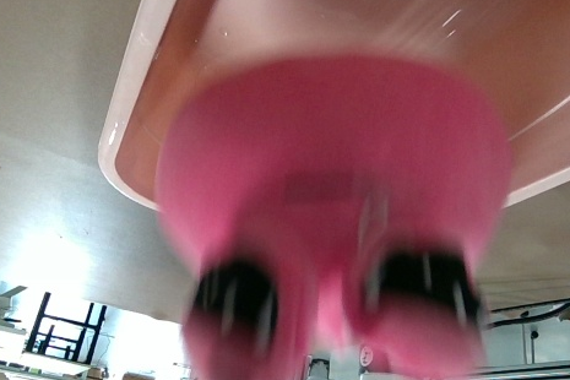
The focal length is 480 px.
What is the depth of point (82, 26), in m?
0.405
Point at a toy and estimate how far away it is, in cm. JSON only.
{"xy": [331, 188], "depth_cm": 20.9}
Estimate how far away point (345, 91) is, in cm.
21.5
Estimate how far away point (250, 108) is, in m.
0.220
